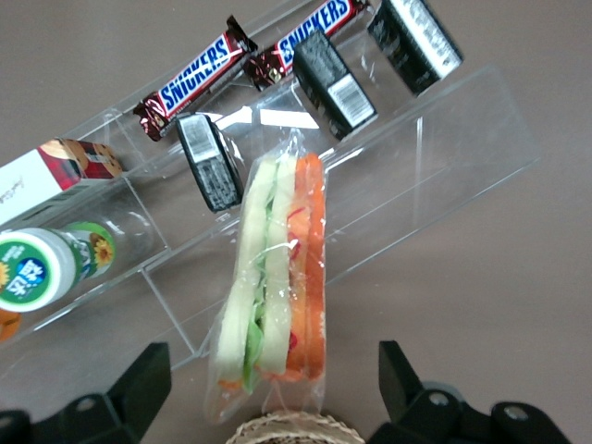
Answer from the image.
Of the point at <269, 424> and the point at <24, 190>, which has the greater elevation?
point at <24, 190>
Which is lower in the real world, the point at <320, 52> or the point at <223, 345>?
point at <320, 52>
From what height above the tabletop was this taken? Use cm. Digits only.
40.1
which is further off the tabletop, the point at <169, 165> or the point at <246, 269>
point at <246, 269>
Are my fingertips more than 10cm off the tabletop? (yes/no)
yes
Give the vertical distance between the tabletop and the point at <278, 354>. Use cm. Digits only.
24.7
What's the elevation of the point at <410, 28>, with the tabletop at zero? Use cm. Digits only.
14.3
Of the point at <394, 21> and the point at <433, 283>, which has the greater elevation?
point at <394, 21>
